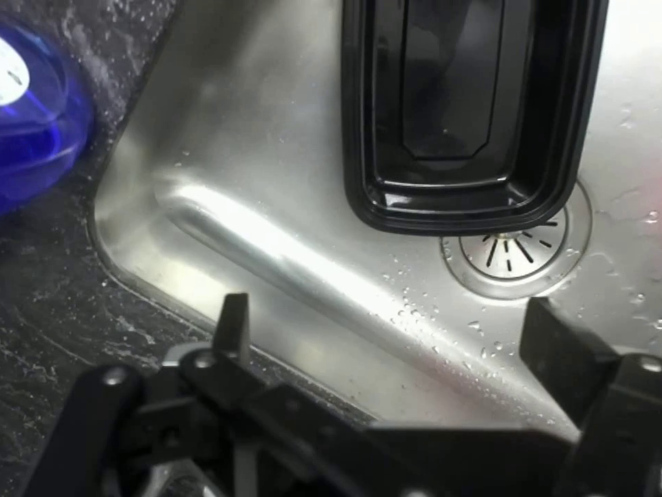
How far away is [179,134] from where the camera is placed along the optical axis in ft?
1.174

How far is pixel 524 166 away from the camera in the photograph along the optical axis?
0.370 m

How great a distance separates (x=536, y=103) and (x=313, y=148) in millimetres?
156

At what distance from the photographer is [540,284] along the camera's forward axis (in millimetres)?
421

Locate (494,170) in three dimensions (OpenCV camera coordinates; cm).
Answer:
(12.0, -5.8, 38.4)

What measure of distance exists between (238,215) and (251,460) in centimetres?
29.2

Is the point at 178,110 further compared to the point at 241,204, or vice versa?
the point at 241,204

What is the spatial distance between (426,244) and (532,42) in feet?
0.518

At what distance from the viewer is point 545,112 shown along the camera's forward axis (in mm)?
349

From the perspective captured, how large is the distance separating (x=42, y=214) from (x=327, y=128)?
0.668 ft

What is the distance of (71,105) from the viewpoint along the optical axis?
0.206 meters

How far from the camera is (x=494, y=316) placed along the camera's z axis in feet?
1.400

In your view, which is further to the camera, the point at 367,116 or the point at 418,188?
the point at 418,188

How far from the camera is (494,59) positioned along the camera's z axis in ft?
1.178

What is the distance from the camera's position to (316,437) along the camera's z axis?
85 mm

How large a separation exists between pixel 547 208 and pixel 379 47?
0.157 m

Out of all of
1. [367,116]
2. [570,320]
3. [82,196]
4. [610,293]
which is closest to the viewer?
[570,320]

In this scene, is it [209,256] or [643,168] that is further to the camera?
[643,168]

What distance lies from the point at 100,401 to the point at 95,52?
18.7 centimetres

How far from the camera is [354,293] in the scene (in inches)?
15.91

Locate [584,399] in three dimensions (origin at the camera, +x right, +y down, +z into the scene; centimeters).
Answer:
(6.4, 3.8, 13.3)

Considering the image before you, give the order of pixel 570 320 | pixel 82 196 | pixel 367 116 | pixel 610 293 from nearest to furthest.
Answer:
pixel 570 320 < pixel 82 196 < pixel 367 116 < pixel 610 293

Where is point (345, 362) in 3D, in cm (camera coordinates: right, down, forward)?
(0.9, 7.6, 34.0)
